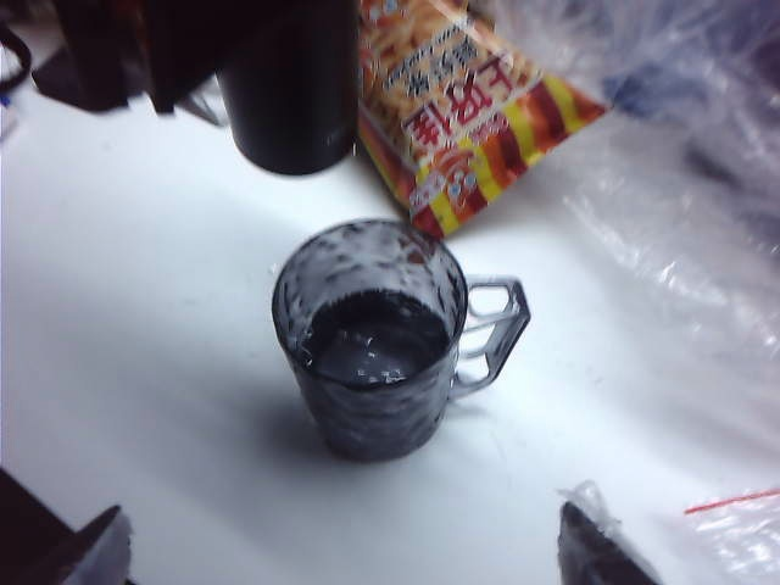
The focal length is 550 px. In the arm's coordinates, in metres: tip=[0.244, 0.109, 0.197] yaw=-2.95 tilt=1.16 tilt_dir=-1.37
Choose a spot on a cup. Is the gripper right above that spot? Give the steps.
Cup: at (372, 343)
Spot straight below the gripper: below the picture
Gap right in the picture ≈ -0.009 m
Gap up in the picture ≈ 0.123 m
Picture right, in the arm's axes = (cos(yaw), sin(yaw)) = (cos(-2.95), sin(-2.95)) = (-0.982, -0.190)
Picture up, in the arm's axes = (-sin(yaw), cos(yaw)) = (0.190, -0.982)
Move = gap right · picture right + gap up · picture up = -0.009 · (-0.982, -0.190) + 0.123 · (0.190, -0.982) = (0.032, -0.119) m
Goal = tip + move = (0.244, 0.109) + (0.032, -0.119) = (0.276, -0.010) m
Length of the move = √(0.032² + (-0.119)²) = 0.123 m
Lined up (within 0.02 m)? 0.123 ≥ 0.02, so no
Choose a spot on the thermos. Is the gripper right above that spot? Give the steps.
Thermos: at (290, 85)
Spot straight below the gripper: below the picture
Gap right in the picture ≈ -0.036 m
Gap up in the picture ≈ 0.166 m
Picture right, in the arm's axes = (cos(yaw), sin(yaw)) = (cos(-2.95), sin(-2.95)) = (-0.982, -0.190)
Picture up, in the arm's axes = (-sin(yaw), cos(yaw)) = (0.190, -0.982)
Move = gap right · picture right + gap up · picture up = -0.036 · (-0.982, -0.190) + 0.166 · (0.190, -0.982) = (0.067, -0.156) m
Goal = tip + move = (0.244, 0.109) + (0.067, -0.156) = (0.311, -0.047) m
Length of the move = √(0.067² + (-0.156)²) = 0.170 m
Lined up (within 0.02 m)? 0.170 ≥ 0.02, so no
